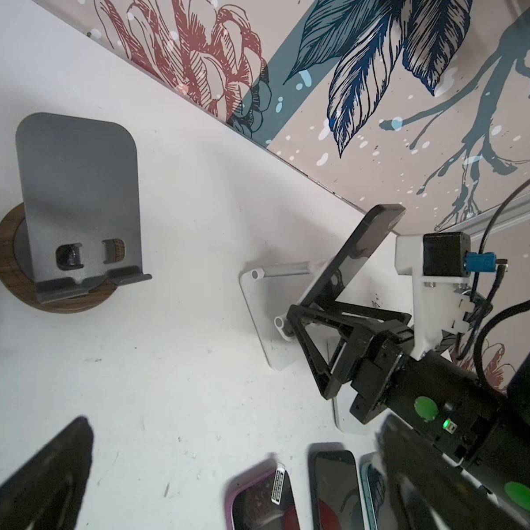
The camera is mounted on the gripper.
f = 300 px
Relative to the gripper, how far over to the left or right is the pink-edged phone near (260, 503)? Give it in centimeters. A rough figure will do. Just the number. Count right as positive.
2
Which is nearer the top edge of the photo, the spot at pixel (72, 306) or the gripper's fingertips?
the spot at pixel (72, 306)
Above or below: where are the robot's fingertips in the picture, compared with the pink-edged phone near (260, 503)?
above
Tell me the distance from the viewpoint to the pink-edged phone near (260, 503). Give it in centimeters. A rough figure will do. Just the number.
26
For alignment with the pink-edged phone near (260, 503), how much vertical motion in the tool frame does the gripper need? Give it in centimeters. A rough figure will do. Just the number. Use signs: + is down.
20
